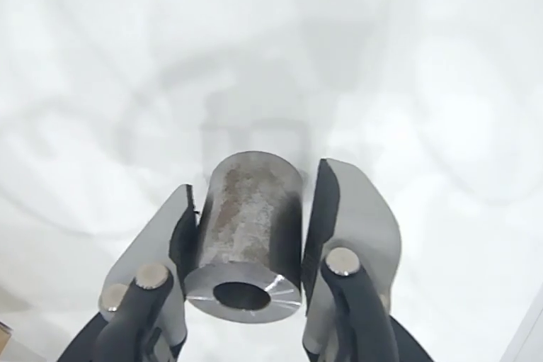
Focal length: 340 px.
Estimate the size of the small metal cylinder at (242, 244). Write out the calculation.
Real size ≈ 5.6 cm
Edge pixels: (242, 321), (244, 152)
Apparent size = √((244 − 242)² + (321 − 152)²) = 169 px
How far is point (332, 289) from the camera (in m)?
0.080
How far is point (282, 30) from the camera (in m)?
0.094
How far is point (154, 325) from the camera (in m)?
0.075
